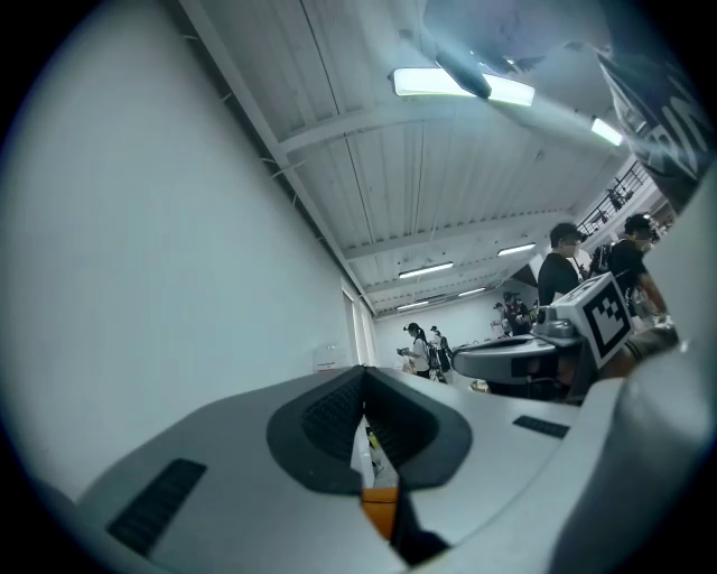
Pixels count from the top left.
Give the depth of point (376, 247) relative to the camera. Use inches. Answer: 103.1
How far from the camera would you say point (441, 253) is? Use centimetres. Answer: 327.6
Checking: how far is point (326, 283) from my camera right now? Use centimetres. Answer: 214.7
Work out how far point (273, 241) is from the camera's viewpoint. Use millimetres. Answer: 1145
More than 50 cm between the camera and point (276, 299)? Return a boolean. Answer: True
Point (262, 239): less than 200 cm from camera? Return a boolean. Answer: True
